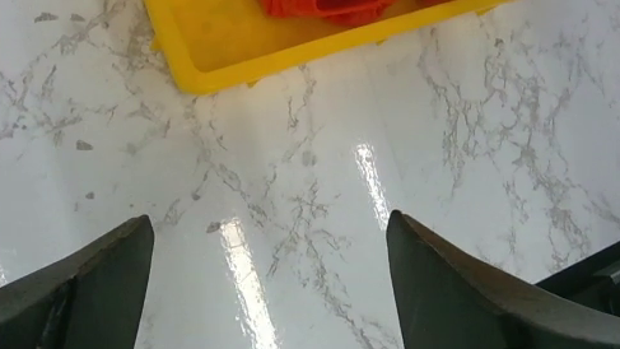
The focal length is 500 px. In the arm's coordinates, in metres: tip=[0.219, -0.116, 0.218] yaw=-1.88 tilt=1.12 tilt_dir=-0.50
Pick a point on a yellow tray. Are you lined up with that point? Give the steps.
Yellow tray: at (217, 36)
Spot straight below the gripper: (163, 250)
Error right in the picture ≈ 0.033 m
Error up in the picture ≈ 0.160 m
Picture right, in the arm's axes = (cos(yaw), sin(yaw)) = (cos(-1.88), sin(-1.88)) = (-0.304, -0.953)
Picture up, in the arm's axes = (-sin(yaw), cos(yaw)) = (0.953, -0.304)
Move = error right * picture right + error up * picture up = 0.033 * (-0.304, -0.953) + 0.160 * (0.953, -0.304) = (0.142, -0.080) m
Target = tip + move = (0.219, -0.116) + (0.142, -0.080) = (0.361, -0.196) m
Distance to move = sqrt(0.142^2 + (-0.080)^2) = 0.163 m
Lined up (within 0.02 m)? 0.163 >= 0.02, so no
